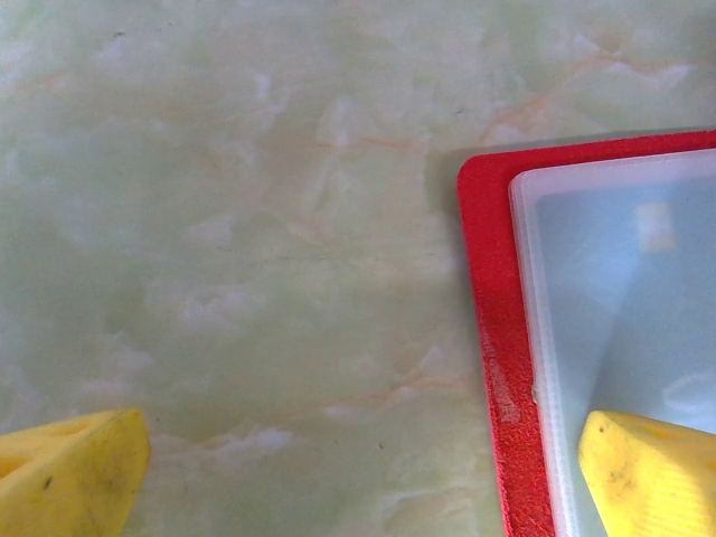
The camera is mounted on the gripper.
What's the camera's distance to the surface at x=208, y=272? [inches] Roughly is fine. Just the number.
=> 4
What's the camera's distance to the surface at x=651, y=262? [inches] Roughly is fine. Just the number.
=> 4
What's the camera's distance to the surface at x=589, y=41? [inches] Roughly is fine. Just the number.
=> 4
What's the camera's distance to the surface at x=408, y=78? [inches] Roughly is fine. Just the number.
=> 4
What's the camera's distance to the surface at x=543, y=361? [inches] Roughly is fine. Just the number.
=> 4
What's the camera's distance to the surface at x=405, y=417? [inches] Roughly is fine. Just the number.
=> 4
